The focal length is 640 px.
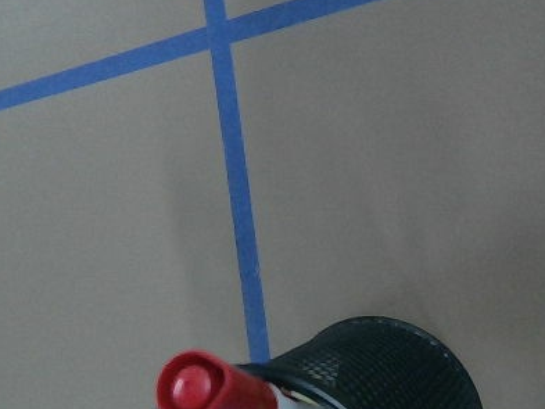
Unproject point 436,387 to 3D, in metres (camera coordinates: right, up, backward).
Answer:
(0.055, -0.061, -0.208)

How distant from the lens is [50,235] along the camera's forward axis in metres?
0.329

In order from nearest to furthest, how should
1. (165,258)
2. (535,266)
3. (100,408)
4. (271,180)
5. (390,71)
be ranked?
1. (535,266)
2. (390,71)
3. (271,180)
4. (165,258)
5. (100,408)

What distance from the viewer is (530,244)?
0.222m

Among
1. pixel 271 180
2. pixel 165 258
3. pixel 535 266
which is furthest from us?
pixel 165 258

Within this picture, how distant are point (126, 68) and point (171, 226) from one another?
0.251ft

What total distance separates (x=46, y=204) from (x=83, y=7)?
0.098 m

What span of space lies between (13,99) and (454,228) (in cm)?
23.4

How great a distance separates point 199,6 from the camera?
0.285 meters

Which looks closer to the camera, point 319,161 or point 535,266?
point 535,266

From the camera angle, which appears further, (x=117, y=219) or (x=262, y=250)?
(x=117, y=219)

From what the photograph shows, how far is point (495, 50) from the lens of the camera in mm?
227

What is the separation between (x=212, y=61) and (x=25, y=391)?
20.1cm

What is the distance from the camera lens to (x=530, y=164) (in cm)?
22.2

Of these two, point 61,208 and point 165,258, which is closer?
point 165,258

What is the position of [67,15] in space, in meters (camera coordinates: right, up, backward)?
(-0.099, 0.091, -0.320)

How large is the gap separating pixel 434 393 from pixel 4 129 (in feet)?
0.841

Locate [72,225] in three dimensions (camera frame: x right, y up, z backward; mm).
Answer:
(-99, -11, -322)

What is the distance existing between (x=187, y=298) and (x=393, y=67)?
0.442ft

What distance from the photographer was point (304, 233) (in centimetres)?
26.3

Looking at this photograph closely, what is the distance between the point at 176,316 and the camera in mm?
293

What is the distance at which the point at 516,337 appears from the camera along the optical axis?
0.225 m

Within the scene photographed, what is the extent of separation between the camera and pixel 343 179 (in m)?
0.255
